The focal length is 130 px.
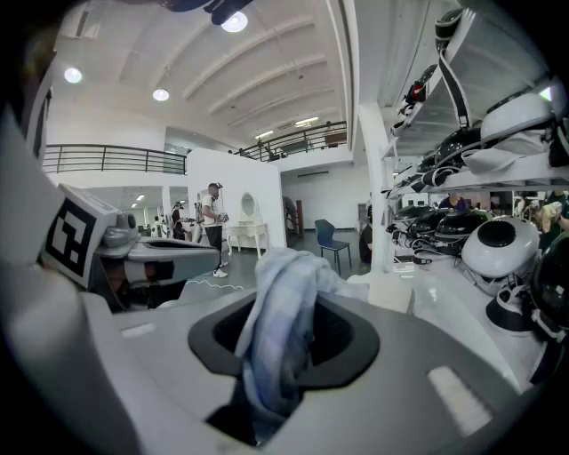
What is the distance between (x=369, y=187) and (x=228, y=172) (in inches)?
180.15

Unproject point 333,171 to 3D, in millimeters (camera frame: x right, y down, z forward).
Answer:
(1680, -1906, 4498)

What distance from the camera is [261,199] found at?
3.084 meters

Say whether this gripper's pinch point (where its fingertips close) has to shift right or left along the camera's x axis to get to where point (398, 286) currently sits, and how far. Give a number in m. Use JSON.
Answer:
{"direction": "right", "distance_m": 0.779}

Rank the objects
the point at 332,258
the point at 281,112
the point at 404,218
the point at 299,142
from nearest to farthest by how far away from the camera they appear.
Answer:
the point at 404,218
the point at 332,258
the point at 299,142
the point at 281,112

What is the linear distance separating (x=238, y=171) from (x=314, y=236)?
299.3cm

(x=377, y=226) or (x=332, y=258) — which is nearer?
(x=377, y=226)

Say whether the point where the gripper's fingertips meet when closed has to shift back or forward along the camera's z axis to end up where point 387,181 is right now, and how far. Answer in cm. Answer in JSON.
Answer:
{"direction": "forward", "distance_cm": 116.8}

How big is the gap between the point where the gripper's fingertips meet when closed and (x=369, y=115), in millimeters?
2043

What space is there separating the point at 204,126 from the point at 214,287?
256.98 inches

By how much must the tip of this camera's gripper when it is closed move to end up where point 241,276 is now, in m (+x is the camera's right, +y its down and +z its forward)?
(-0.779, 0.858, 2.032)

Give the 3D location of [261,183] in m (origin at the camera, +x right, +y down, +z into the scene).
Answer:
(-0.593, -0.944, 3.022)

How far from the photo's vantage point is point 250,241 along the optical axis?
3446 millimetres

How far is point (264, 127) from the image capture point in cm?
621.2

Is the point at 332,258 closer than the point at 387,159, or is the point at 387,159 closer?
the point at 387,159

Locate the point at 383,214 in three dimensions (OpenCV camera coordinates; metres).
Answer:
(1.110, -0.106, 1.346)

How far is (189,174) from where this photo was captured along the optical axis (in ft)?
12.894

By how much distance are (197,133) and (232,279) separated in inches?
243.03

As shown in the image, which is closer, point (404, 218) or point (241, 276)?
point (404, 218)

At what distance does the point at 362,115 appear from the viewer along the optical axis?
1257mm

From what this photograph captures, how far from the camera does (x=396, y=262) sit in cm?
130.4

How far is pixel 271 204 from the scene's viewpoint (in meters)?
3.022

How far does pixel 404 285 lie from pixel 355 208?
4.273 meters

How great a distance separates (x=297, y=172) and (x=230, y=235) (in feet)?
10.916

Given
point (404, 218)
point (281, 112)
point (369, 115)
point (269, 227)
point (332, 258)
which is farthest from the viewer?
point (281, 112)

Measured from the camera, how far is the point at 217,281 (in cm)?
202.5

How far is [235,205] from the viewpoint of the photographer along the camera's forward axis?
3359mm
